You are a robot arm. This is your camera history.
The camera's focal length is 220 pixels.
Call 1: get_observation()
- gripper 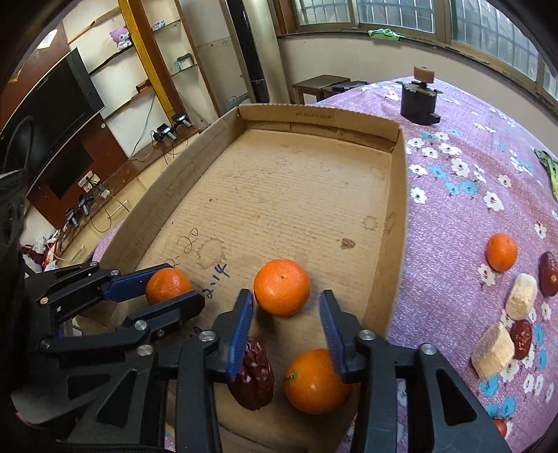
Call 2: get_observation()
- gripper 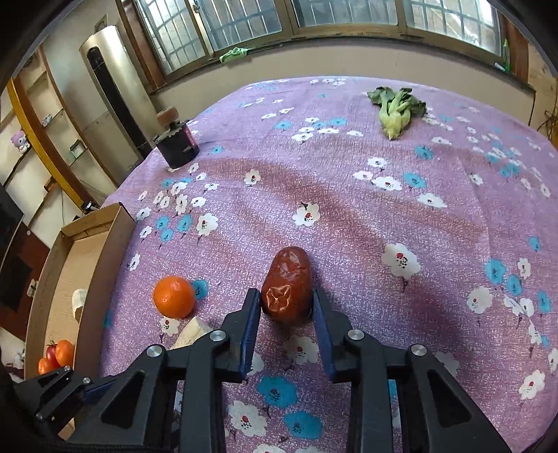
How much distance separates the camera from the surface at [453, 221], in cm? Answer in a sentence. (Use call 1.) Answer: In camera coordinates, the surface at [453, 221] has a depth of 14.9 centimeters.
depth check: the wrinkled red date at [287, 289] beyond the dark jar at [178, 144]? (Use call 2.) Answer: no
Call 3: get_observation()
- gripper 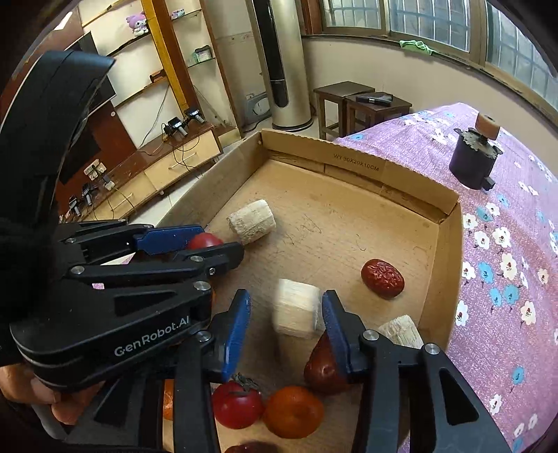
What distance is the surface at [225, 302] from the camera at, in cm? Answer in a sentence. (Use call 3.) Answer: The range from the camera to the surface at [225, 302] is 14.4 centimeters.
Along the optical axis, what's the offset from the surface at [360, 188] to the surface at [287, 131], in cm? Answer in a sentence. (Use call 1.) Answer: The camera's distance to the surface at [287, 131] is greater than its distance to the surface at [360, 188] by 6.4 centimeters.
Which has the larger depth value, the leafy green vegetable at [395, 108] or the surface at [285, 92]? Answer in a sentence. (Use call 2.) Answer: Measured from the camera, the farther of the leafy green vegetable at [395, 108] and the surface at [285, 92] is the surface at [285, 92].
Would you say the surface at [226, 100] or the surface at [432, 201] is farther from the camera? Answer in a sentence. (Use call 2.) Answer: Comparing the surface at [226, 100] with the surface at [432, 201], the object at greater depth is the surface at [226, 100].
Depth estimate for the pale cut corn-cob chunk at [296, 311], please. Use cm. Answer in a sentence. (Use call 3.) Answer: The distance between the lens and the pale cut corn-cob chunk at [296, 311] is 11.1 centimeters.
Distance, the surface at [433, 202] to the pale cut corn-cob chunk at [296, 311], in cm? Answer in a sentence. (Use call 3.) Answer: The surface at [433, 202] and the pale cut corn-cob chunk at [296, 311] are 14.6 centimeters apart.
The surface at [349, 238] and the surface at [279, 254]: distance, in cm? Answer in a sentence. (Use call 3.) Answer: The distance separating the surface at [349, 238] and the surface at [279, 254] is roughly 5.6 centimeters.
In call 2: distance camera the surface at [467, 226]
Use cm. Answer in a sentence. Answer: From the lens, the surface at [467, 226] is about 12.4 centimeters away.
